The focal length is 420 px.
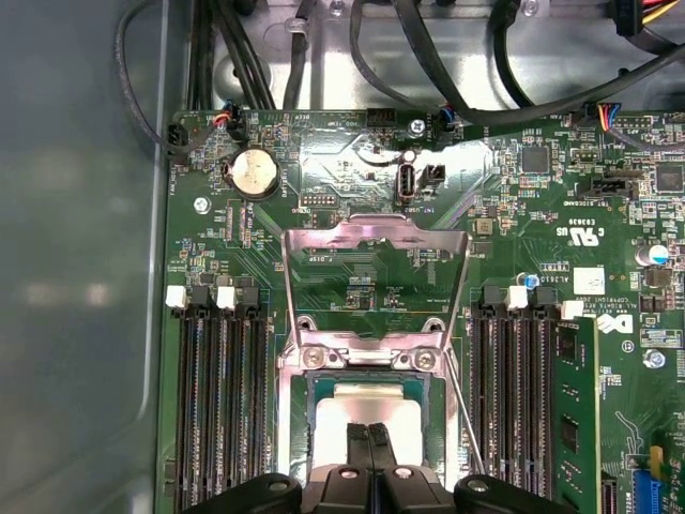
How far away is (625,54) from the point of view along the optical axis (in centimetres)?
20.0

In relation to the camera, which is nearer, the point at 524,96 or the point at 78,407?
the point at 78,407

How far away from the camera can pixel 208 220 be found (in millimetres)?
188

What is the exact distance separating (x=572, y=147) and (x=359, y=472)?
0.162 m

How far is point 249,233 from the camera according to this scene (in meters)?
0.186

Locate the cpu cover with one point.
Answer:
(375,238)

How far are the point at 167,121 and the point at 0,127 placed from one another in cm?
8.9

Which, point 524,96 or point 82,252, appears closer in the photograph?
point 82,252

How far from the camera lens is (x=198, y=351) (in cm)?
18.0

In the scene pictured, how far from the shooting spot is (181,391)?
0.179 meters

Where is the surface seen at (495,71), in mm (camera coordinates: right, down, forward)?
(72, -91, 200)

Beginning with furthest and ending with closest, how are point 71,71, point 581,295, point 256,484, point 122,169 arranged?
point 581,295 > point 122,169 > point 71,71 > point 256,484

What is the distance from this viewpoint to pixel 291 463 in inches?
6.96

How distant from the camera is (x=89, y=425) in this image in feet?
0.459

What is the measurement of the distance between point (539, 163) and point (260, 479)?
16.5 cm

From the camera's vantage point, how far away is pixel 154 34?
0.583 ft

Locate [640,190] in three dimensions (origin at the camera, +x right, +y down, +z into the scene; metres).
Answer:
(0.130, -0.031, 0.182)

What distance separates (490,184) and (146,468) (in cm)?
19.0
